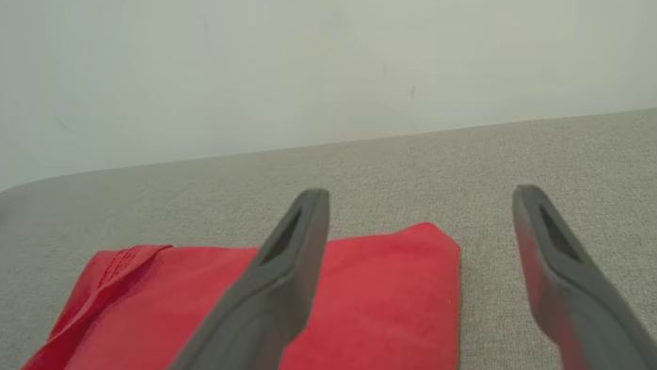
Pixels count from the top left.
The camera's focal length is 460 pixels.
hey which is further back, the spot at pixel x=381, y=161 or the spot at pixel x=572, y=359 Answer: The spot at pixel x=381, y=161
For the spot at pixel x=382, y=277 and the spot at pixel x=259, y=110, whose distance to the camera is larger? Answer: The spot at pixel x=259, y=110
Is the spot at pixel x=571, y=188 more remote from the camera than the spot at pixel x=264, y=154? Answer yes or no. Answer: No
distance camera the spot at pixel x=645, y=10
In centimetres, please. Answer: 47.8 cm
In the actual world, the spot at pixel x=572, y=359 is how far from the spot at pixel x=382, y=277? In centimetres, please. Answer: 17.5 cm
